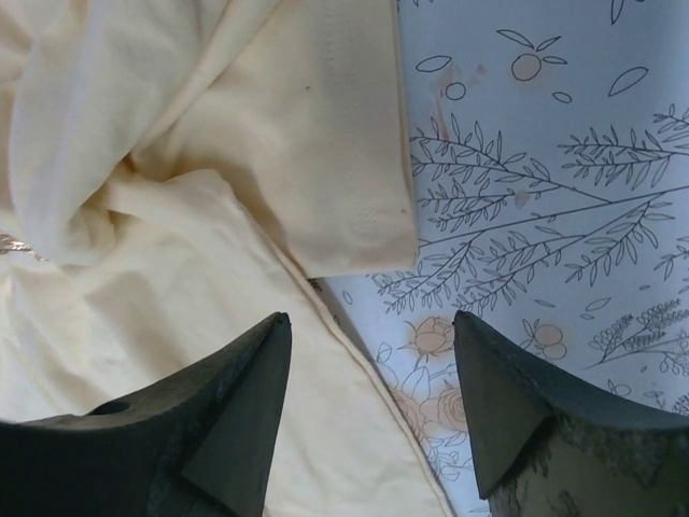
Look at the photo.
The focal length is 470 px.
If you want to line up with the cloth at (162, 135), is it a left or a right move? Left, judging by the image.
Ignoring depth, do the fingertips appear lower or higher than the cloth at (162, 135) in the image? In the image, the fingertips appear lower than the cloth at (162, 135).
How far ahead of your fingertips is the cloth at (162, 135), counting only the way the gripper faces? I'd say 0.07 m.
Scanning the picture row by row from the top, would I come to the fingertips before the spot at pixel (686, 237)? No.
